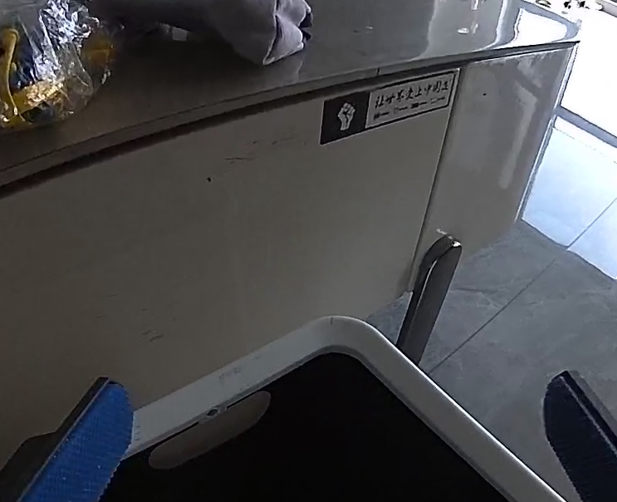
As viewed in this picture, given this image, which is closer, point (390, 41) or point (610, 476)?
point (610, 476)

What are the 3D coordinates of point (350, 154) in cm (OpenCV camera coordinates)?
(2.5, -5.9, 30.9)

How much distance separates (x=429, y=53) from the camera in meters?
0.306

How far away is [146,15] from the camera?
235 millimetres

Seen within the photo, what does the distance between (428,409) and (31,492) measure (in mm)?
220

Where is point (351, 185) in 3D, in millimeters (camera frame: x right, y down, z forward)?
(28, -42, 329)

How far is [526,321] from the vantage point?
27.61 inches

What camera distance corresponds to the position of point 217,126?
23.5cm

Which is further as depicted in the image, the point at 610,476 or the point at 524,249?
the point at 524,249

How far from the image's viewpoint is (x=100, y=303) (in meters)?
0.250

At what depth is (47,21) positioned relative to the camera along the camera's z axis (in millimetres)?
175

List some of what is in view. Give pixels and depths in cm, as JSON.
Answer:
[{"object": "black table leg", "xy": [428, 304], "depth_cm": 50.4}]

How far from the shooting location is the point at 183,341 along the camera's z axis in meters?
0.312

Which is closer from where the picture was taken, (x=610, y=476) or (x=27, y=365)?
(x=610, y=476)

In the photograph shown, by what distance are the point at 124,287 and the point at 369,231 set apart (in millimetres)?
189

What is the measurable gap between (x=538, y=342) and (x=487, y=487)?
503 millimetres

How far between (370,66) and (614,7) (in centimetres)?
369.6

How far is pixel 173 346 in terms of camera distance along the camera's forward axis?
12.19 inches
